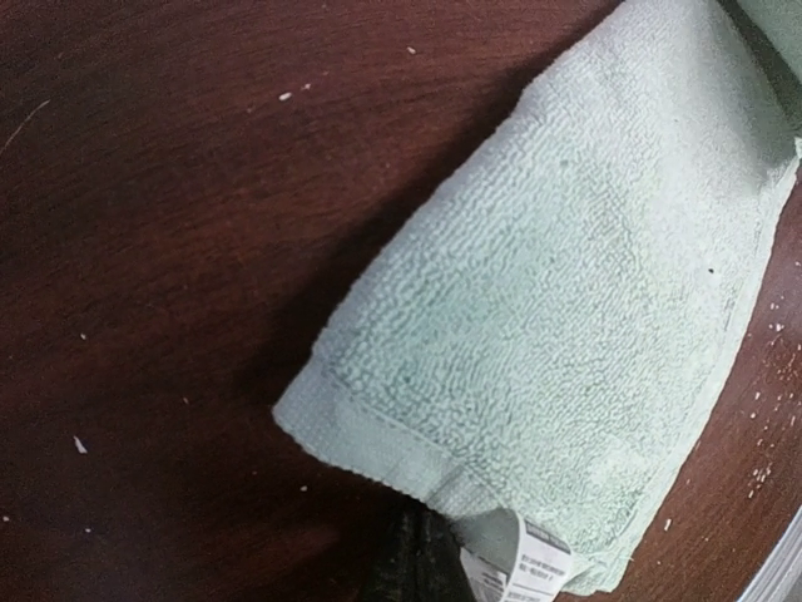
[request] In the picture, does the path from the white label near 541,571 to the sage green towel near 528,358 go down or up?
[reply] up
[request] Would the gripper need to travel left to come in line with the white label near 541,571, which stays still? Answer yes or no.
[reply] No
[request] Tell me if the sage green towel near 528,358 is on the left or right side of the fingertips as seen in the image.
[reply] right
